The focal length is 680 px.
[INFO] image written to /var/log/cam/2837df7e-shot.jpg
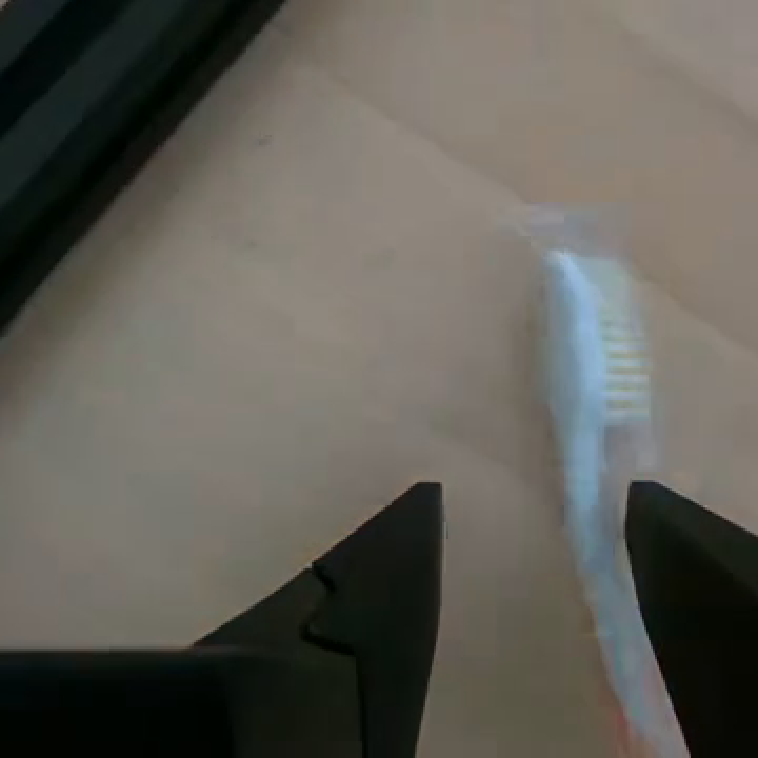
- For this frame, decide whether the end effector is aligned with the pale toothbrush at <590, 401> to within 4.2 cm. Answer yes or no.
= Yes
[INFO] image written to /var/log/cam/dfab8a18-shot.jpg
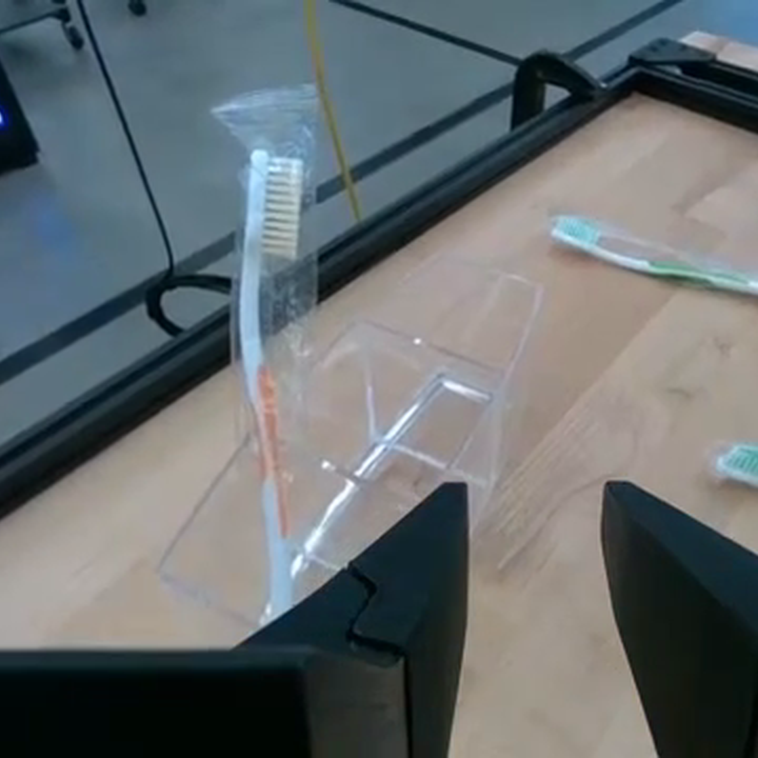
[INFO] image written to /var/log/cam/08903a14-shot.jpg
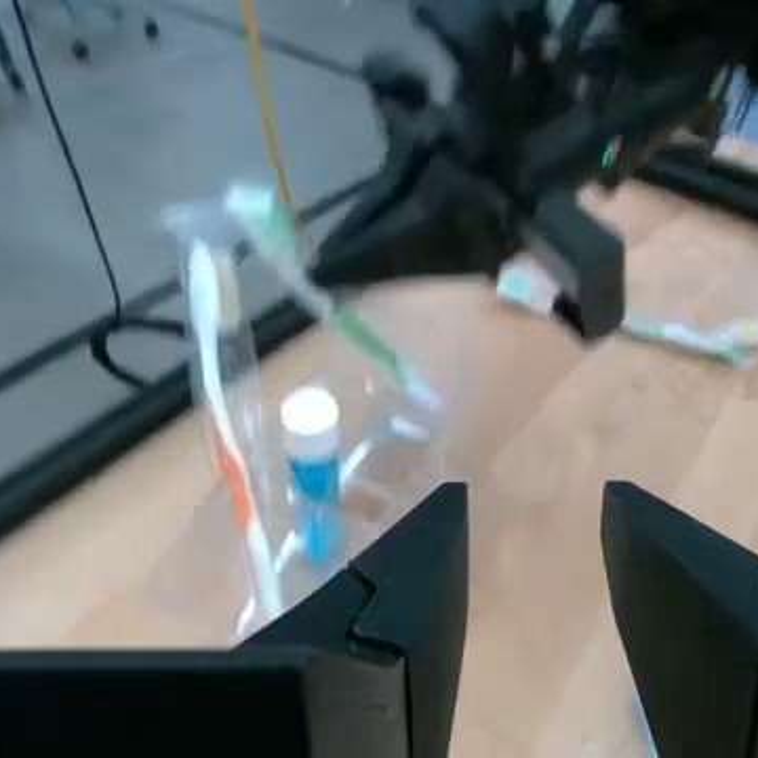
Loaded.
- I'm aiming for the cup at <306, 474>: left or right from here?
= left
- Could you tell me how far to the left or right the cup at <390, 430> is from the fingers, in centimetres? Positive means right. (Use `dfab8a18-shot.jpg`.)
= -5.0
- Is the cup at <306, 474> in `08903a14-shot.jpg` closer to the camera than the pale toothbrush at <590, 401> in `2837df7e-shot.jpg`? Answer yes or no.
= No
